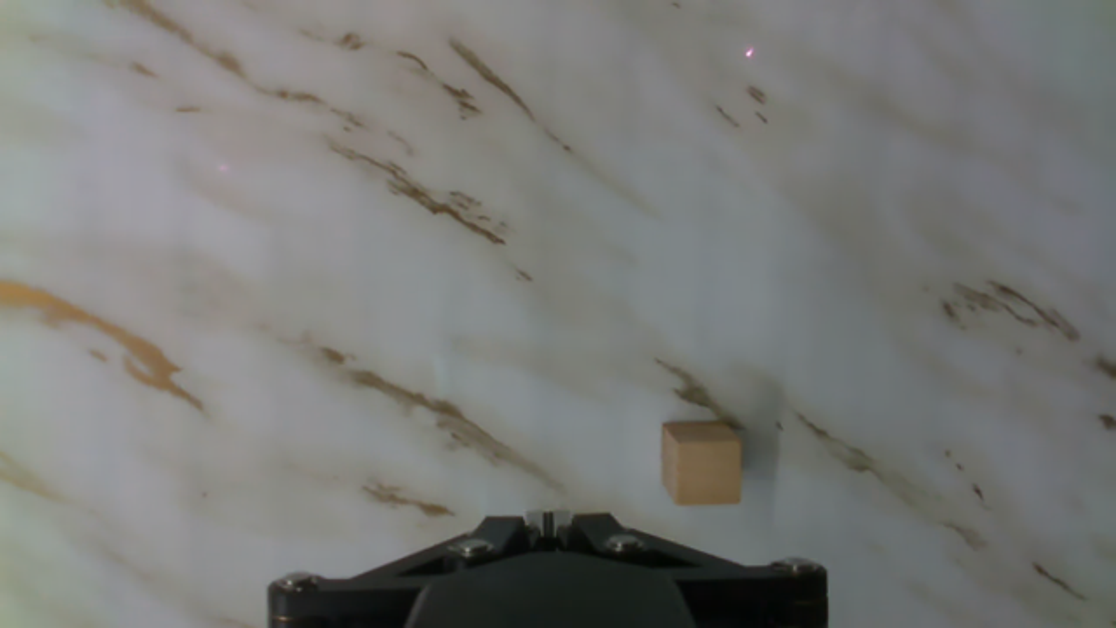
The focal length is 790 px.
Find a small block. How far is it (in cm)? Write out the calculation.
Position in the image: (703, 478)
Opposite edges: (702, 423), (702, 503)
Size in pixels = 503 - 423 = 80 px
Real size ≈ 3.8 cm
Distance from the camera = focal length × real size / size in pixels = 790 × 3.8 / 80 = 37.5 cm
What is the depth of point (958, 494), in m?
0.407
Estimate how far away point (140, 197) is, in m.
0.352
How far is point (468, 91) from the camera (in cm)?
35.8
